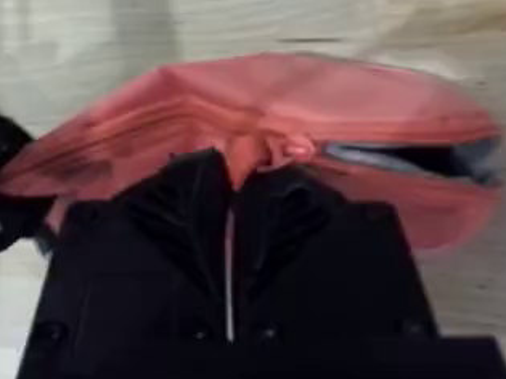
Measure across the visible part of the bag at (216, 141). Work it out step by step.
Actual size ≈ 18.1 cm
Opposite edges: (53, 131), (486, 160)
Apparent size = sqrt((486 - 53)^2 + (160 - 131)^2) = 434 px
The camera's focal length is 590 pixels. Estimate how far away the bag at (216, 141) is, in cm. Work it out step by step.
Distance from the camera = focal length * actual size / apparent size = 590 * 18.1 / 434 = 24.6 cm
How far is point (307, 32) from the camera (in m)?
0.290
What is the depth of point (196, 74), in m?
0.230
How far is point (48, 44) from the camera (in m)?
0.340
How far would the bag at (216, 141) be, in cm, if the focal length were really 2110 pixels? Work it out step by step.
Distance from the camera = focal length * actual size / apparent size = 2110 * 18.1 / 434 = 88.0 cm
